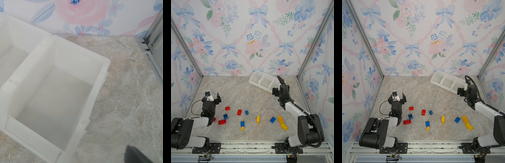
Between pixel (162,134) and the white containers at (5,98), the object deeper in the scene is pixel (162,134).
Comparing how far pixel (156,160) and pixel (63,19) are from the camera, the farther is pixel (63,19).
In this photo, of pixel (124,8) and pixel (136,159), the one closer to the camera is pixel (136,159).
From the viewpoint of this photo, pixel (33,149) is 0.204 m away.
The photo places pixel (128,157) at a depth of 0.098 m.
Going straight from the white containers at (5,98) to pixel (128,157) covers 0.171 m.
